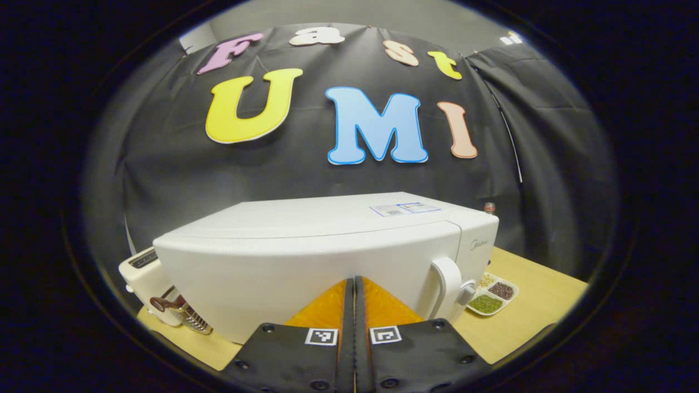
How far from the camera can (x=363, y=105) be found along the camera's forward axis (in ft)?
1.76

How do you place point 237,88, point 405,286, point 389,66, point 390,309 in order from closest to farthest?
point 390,309 → point 405,286 → point 237,88 → point 389,66

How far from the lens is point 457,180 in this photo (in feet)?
2.11

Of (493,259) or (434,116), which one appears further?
(434,116)

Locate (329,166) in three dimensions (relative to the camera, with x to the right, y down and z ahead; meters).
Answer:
(-0.059, -0.103, 0.524)

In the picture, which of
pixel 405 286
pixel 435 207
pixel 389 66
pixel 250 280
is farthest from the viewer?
pixel 389 66

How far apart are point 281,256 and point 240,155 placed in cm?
46.4

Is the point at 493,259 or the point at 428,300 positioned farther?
the point at 493,259

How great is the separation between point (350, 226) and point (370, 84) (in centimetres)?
63.7

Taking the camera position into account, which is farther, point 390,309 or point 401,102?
point 401,102

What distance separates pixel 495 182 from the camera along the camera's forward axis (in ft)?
2.27

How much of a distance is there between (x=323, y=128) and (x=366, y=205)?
0.36 metres

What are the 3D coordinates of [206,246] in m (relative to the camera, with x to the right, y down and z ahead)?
(-0.128, 0.051, 0.115)

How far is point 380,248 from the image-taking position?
0.14m

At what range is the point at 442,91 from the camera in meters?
0.63

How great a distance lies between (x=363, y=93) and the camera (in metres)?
0.54

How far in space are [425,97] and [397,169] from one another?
0.42 metres

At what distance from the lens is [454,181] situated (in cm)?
63.9

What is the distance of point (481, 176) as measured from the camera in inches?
26.51

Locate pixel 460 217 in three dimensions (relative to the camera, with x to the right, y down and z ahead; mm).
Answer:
(136, 29, 187)

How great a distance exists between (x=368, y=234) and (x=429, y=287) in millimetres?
102

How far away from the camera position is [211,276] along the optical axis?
11.5 centimetres

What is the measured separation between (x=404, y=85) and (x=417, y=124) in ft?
0.73
